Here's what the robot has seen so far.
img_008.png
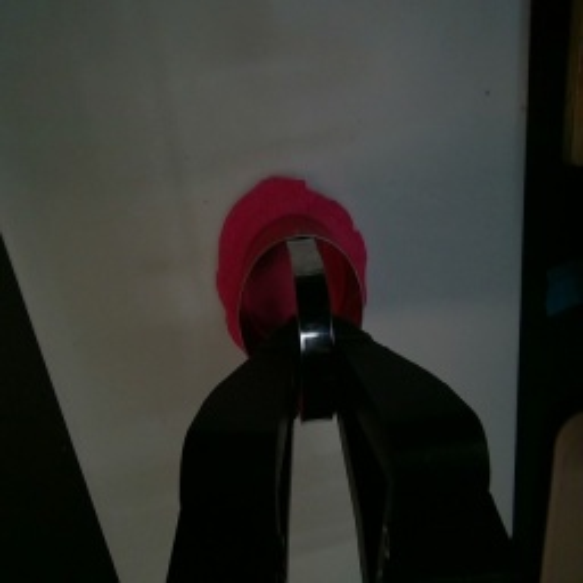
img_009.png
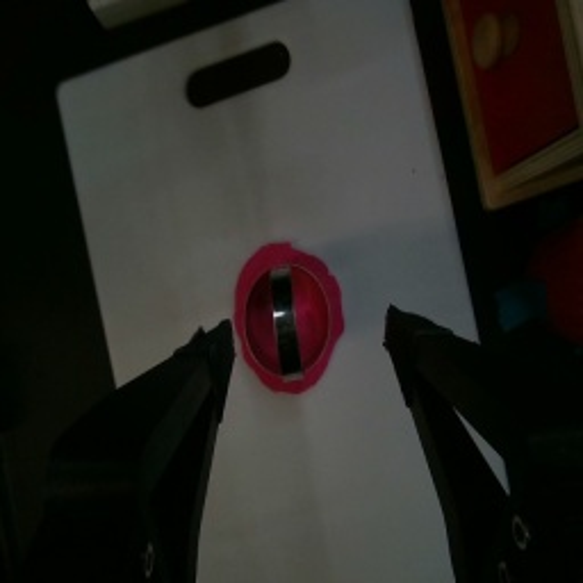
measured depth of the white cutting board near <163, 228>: 27.1 centimetres
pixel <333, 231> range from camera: 27.1 centimetres
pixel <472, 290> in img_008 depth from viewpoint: 21.7 centimetres
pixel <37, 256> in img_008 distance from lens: 18.0 centimetres
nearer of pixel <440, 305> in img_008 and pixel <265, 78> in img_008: pixel <265, 78> in img_008
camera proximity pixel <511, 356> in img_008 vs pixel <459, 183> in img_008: pixel <459, 183> in img_008
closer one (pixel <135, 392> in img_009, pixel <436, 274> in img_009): pixel <135, 392> in img_009
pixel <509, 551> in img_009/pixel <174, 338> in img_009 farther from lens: pixel <174, 338> in img_009
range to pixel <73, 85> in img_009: 26.9 centimetres
